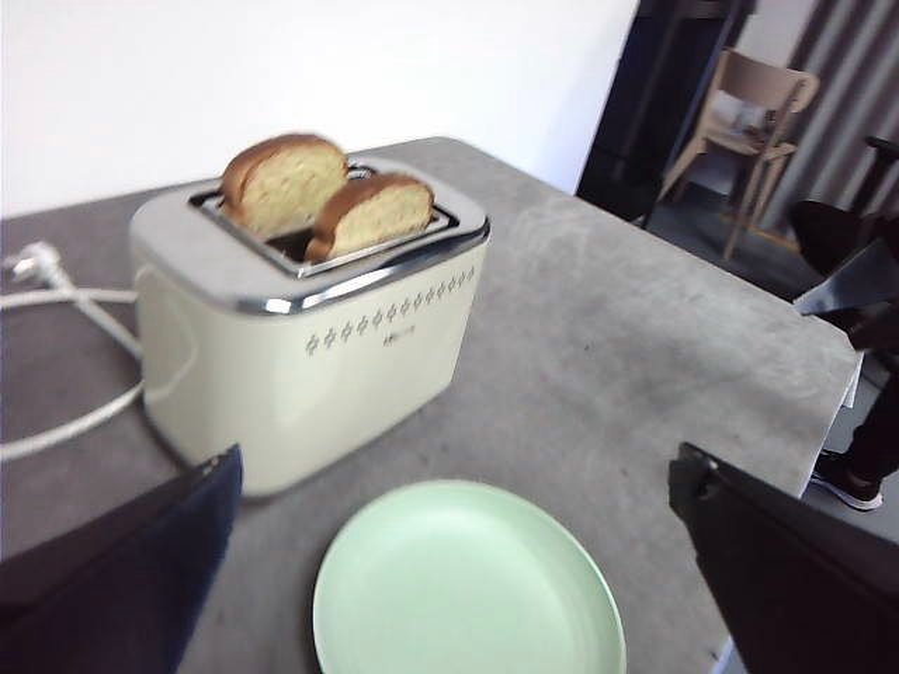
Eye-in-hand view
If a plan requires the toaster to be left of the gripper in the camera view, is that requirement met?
yes
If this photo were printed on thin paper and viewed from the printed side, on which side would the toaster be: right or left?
left
